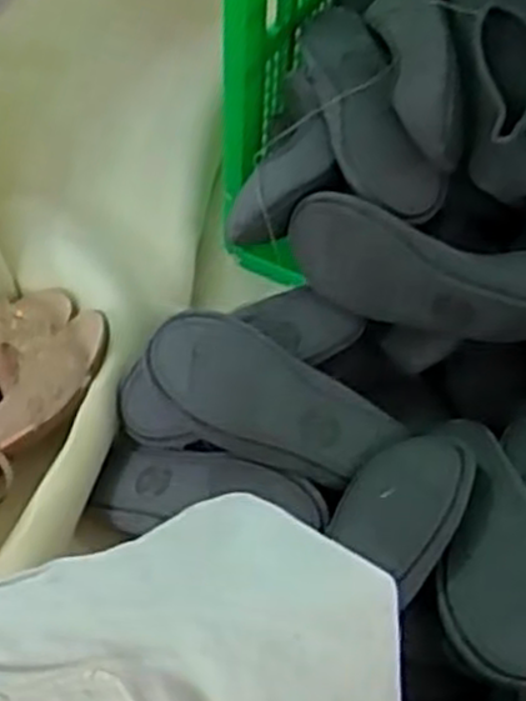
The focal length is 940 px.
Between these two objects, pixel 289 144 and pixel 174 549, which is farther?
pixel 289 144

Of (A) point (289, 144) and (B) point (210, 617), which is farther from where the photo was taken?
(A) point (289, 144)

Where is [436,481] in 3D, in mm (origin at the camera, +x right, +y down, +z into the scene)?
(135, 102, 735)

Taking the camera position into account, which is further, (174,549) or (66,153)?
(66,153)

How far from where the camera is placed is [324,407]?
0.79 meters

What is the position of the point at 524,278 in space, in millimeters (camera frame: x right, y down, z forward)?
(213, -58, 798)

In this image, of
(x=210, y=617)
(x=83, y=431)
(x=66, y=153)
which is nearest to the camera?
(x=210, y=617)

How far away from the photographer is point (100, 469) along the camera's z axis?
88.5 cm

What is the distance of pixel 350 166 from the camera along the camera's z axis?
0.86 meters

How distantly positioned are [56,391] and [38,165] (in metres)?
0.38

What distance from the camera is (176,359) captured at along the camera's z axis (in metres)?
0.80

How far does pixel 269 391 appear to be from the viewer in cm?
78.9

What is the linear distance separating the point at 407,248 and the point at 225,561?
0.46 meters

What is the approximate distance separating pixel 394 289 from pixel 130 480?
0.29 metres

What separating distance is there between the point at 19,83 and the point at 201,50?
23.3 centimetres

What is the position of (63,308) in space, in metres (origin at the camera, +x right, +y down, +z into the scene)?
(-0.197, -0.041, 0.926)

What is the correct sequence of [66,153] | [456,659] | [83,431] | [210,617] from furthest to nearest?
[66,153], [83,431], [456,659], [210,617]

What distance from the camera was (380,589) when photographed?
0.40 meters

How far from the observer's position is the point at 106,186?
115.7cm

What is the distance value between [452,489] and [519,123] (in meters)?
0.29

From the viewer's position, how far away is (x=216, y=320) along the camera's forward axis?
809 millimetres

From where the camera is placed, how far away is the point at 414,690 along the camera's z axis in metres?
0.75

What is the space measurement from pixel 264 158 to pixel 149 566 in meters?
0.55
